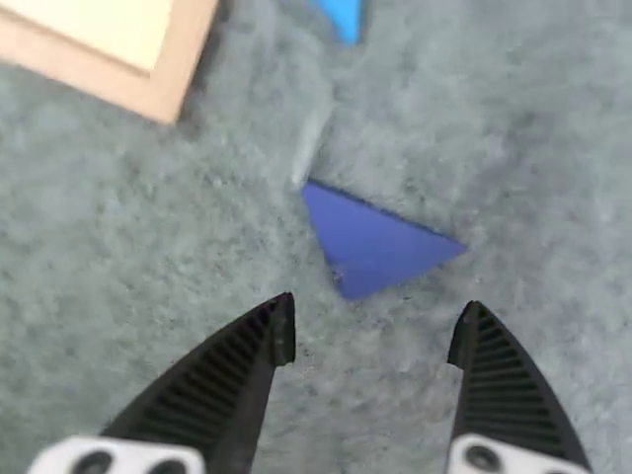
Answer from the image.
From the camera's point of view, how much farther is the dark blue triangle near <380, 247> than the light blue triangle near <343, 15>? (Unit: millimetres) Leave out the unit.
27
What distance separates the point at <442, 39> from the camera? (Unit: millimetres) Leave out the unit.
144
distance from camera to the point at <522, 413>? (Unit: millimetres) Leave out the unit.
83
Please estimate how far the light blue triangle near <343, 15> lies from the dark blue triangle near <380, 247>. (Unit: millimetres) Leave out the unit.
74
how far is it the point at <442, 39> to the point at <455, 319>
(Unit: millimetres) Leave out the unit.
106
